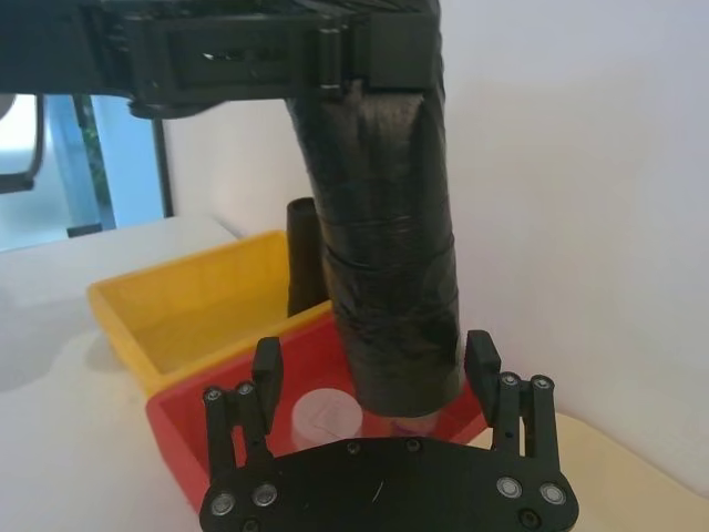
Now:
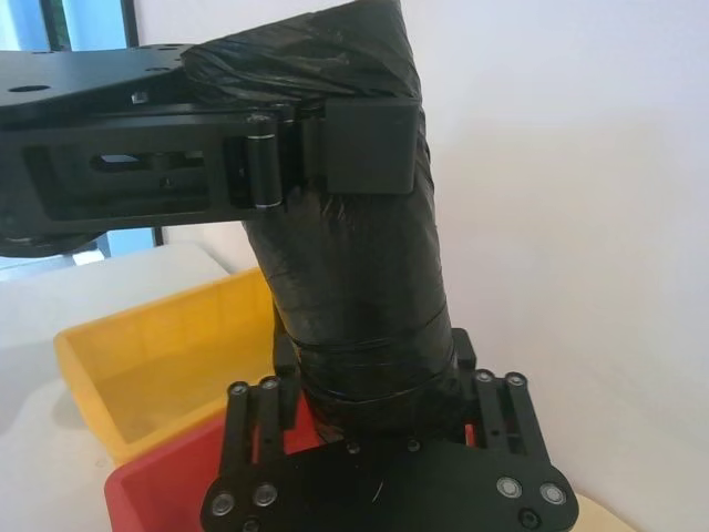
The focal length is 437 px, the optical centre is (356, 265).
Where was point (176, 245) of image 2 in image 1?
[187, 216]
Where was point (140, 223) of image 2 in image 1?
[239, 103]
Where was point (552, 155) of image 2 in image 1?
[547, 109]
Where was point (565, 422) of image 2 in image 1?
[557, 355]
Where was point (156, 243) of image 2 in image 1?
[167, 214]
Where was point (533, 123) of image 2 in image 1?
[530, 80]
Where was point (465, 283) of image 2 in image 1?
[467, 232]
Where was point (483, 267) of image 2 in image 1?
[484, 217]
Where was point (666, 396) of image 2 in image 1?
[644, 321]
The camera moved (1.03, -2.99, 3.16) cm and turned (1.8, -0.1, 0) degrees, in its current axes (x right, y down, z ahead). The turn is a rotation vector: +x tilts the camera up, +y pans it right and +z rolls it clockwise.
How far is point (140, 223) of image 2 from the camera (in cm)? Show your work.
In image 1: (239, 103)
Lens distortion: small
With the camera's turn undone = (239, 103) rotated by (-1.8, 0.1, 0) degrees = (241, 119)
Shift in y = 119 − 223 = -104 px
Pixels from centre = 119 − 265 = -146 px
Depth = (focal length × move down − pixels from centre × move ahead) ÷ shift = (437 × (-2.99) − (-146) × 3.16) ÷ (-104) = (-1306.63 − (-461.36)) ÷ (-104) = -845.27 ÷ (-104) = 8.1 cm
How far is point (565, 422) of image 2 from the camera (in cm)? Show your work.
In image 1: (557, 355)
Lens distortion: small
With the camera's turn undone = (557, 355) rotated by (-1.8, 0.1, 0) degrees = (559, 369)
Shift in y = 369 − 422 = -53 px
Pixels from centre = 369 − 265 = 104 px
Depth = (focal length × move down − pixels from centre × move ahead) ÷ shift = (437 × (-2.99) − 104 × 3.16) ÷ (-53) = (-1306.63 − 328.64) ÷ (-53) = -1635.27 ÷ (-53) = 30.9 cm
